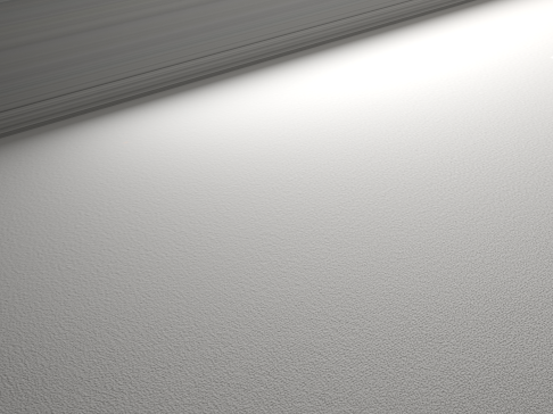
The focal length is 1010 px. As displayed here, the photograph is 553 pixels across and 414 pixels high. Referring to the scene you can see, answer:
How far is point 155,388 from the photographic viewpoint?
2.04 meters

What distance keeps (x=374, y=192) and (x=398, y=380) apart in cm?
97

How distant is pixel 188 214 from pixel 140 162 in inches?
21.3

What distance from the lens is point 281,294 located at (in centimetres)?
234

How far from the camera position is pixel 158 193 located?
305 cm

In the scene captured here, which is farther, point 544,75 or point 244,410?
point 544,75

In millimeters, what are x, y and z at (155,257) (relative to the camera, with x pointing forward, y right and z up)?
(2621, -302, -124)

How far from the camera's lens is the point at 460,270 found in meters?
2.34

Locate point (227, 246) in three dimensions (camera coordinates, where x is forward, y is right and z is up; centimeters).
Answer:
(263, -12, -10)

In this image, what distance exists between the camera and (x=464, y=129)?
3.27 m

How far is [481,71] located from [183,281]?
1908 millimetres

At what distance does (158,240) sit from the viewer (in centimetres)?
272

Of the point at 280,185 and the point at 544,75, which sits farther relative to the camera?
the point at 544,75

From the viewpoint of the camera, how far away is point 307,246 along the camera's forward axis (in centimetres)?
257

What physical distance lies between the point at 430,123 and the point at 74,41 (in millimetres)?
1418

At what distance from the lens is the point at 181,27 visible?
4144 mm

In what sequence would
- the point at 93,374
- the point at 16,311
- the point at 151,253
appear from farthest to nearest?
the point at 151,253 > the point at 16,311 > the point at 93,374

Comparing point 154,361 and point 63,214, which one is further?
point 63,214

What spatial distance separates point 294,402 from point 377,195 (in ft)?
3.32

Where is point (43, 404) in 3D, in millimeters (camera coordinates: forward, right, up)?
(2045, -441, -372)

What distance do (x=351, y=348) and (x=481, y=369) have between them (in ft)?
0.91

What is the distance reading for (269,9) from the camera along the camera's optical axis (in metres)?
4.40

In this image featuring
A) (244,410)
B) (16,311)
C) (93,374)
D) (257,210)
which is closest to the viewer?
(244,410)
